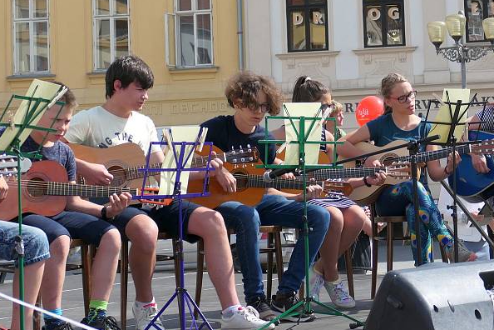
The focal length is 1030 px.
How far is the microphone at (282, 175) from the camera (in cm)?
601.2
